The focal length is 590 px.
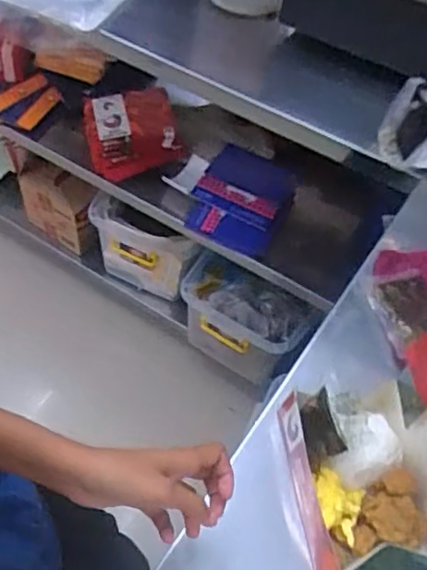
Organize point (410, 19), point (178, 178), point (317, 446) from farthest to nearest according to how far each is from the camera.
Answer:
point (178, 178) > point (410, 19) > point (317, 446)

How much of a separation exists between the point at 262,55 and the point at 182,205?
1.097ft

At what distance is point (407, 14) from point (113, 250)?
0.82 meters

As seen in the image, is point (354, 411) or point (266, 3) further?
point (266, 3)

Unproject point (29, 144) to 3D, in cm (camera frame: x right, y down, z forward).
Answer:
(-43.2, -31.7, 138.7)

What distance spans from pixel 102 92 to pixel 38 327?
35.69 inches

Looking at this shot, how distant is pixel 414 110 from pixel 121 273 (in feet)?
2.98

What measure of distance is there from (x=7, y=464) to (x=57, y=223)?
1.31 m

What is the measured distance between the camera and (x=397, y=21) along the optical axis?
3.064ft

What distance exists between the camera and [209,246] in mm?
1279

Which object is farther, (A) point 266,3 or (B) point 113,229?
(B) point 113,229

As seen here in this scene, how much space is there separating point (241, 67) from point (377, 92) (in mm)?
237

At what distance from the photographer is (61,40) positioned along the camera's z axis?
3.473ft

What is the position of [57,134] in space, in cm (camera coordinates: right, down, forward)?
(-36.5, -33.7, 139.3)

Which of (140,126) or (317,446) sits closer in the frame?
(317,446)

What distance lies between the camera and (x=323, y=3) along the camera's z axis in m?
0.98

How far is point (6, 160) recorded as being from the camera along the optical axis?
1707mm

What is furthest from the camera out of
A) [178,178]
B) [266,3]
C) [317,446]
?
[178,178]

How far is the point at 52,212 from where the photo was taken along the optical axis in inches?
63.31

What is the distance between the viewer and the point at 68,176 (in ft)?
4.61

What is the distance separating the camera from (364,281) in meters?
0.75

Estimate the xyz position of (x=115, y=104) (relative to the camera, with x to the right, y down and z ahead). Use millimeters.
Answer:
(-224, -384, 1353)

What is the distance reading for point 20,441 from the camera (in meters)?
0.39
